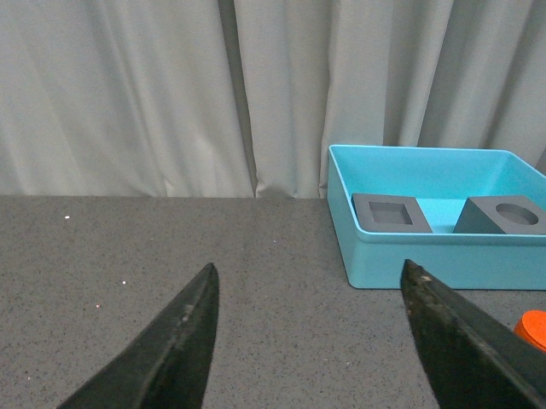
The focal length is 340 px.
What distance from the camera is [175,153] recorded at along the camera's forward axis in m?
0.58

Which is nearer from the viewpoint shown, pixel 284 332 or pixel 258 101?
pixel 284 332

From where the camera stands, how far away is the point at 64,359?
353 millimetres

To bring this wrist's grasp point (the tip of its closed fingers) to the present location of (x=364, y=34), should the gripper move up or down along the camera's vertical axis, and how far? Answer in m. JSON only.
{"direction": "up", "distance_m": 0.260}

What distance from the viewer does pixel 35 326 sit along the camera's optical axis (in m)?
0.38

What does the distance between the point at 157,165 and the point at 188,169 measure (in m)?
0.05

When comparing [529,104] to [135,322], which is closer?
[135,322]

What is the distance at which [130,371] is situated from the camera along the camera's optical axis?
0.06 metres

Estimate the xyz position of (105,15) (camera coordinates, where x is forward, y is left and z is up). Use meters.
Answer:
(0.459, 0.227, 0.264)

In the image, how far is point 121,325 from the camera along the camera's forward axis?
0.39 m

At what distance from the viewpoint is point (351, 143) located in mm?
574

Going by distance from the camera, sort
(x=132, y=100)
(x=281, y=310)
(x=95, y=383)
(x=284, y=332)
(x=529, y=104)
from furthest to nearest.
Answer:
(x=529, y=104) → (x=132, y=100) → (x=281, y=310) → (x=284, y=332) → (x=95, y=383)

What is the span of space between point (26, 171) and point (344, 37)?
1.849 ft

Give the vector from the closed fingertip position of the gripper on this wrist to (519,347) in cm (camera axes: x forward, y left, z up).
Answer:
(-3.7, -3.7, -0.8)

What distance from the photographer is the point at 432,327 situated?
0.08 meters

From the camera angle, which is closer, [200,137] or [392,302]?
[392,302]

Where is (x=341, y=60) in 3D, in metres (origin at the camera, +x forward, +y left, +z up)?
(0.483, -0.098, 0.212)

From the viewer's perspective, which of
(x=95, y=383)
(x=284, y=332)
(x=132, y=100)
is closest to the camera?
(x=95, y=383)

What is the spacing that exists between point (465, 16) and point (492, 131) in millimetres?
225

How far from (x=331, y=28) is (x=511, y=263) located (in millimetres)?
389

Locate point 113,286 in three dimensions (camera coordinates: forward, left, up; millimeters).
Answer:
(438, 206, -100)

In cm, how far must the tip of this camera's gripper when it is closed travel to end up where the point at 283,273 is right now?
37.2

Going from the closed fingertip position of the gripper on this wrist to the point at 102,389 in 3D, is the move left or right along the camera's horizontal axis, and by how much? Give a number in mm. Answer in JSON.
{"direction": "left", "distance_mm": 39}

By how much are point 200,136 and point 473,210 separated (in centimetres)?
43.1

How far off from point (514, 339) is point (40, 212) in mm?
663

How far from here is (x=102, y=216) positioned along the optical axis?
56.3 cm

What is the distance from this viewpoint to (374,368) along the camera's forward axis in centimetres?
35.6
